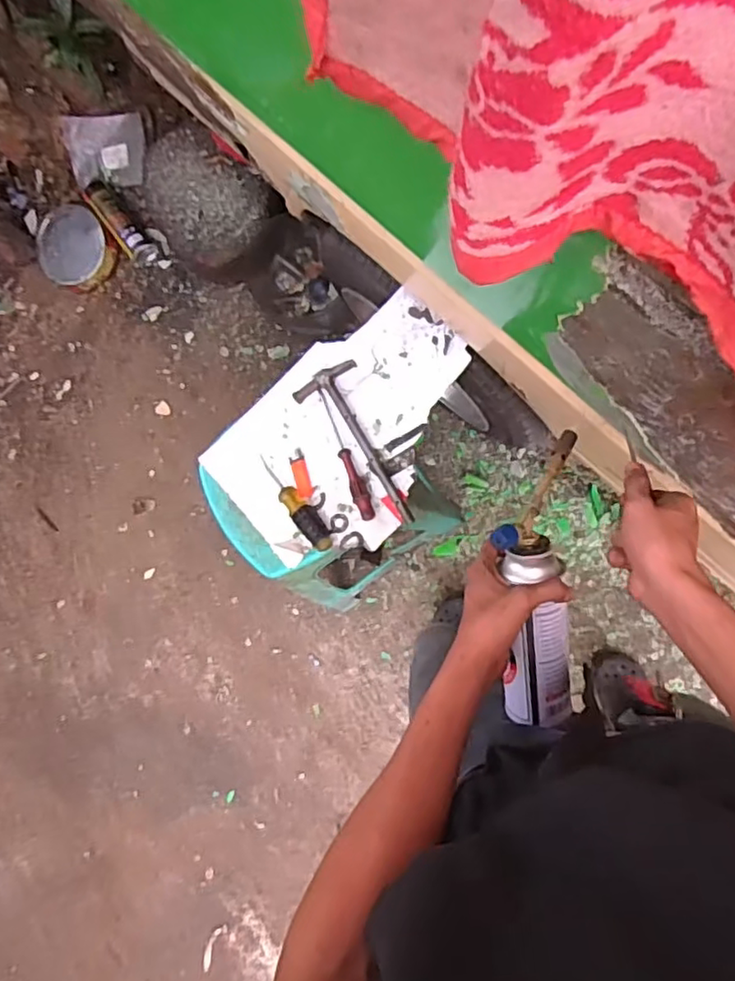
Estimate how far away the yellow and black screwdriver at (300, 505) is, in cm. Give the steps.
Opposite edges: (262, 456), (325, 550)
Physical size parallel to the image plane ≈ 16.4 cm
Size in the image = √((325 − 262)² + (550 − 456)²) = 113 px
Focal length ≈ 630 px
Distance = focal length × physical size / size in the image = 630 × 16.4 / 113 = 91.4 cm
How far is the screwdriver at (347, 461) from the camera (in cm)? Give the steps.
Opposite edges: (323, 390), (365, 520)
Physical size parallel to the image plane ≈ 19.8 cm
Size in the image = √((365 − 323)² + (520 − 390)²) = 137 px
Distance = focal length × physical size / size in the image = 630 × 19.8 / 137 = 91.1 cm
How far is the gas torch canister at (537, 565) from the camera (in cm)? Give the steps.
Opposite edges: (563, 431), (556, 726)
Physical size parallel to the image plane ≈ 27.4 cm
Size in the image = √((563 − 556)² + (726 − 431)²) = 295 px
Distance = focal length × physical size / size in the image = 630 × 27.4 / 295 = 58.5 cm
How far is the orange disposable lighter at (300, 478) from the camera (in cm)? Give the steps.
Opposite edges: (294, 451), (309, 500)
Physical size parallel to the image plane ≈ 7.5 cm
Size in the image = √((309 − 294)² + (500 − 451)²) = 51 px
Distance = focal length × physical size / size in the image = 630 × 7.5 / 51 = 92.6 cm
